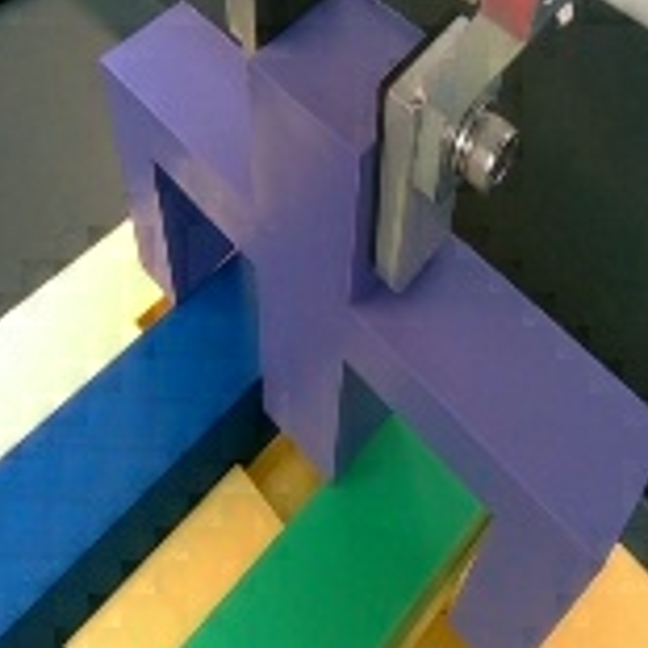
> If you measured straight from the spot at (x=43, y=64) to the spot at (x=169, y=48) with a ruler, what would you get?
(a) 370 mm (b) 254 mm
b
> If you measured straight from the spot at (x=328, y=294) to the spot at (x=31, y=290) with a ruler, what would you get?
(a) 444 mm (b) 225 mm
b
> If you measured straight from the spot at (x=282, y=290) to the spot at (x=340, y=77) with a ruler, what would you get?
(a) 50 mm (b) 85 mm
a
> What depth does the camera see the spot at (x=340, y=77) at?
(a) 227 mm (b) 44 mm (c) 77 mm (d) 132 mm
d
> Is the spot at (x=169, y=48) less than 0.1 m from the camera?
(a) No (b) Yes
a
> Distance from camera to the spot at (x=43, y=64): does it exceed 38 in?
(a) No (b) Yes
a
